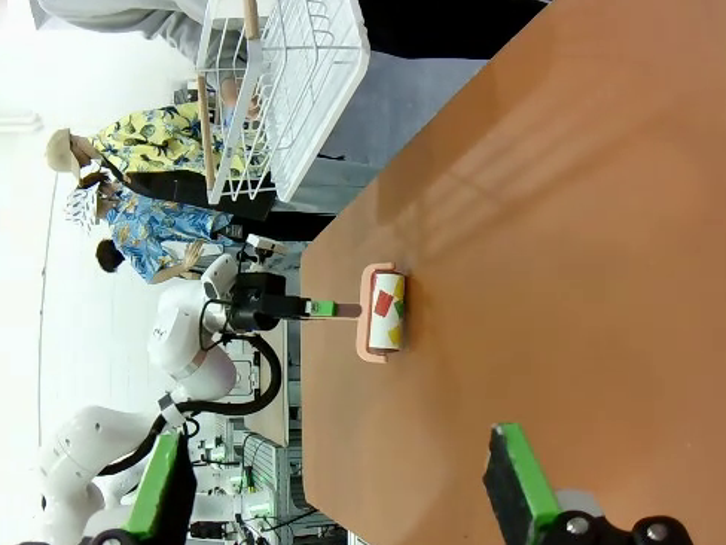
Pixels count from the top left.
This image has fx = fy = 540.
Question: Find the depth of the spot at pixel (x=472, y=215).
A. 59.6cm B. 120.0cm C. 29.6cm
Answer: A

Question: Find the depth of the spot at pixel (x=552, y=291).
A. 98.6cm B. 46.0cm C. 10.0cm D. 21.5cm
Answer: B

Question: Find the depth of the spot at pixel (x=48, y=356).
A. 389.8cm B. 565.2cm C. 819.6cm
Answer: A

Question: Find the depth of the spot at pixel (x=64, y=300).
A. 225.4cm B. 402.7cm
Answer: B

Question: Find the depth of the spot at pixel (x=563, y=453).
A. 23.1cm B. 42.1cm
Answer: B

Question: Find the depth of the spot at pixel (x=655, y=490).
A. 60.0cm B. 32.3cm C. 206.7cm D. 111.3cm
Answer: B

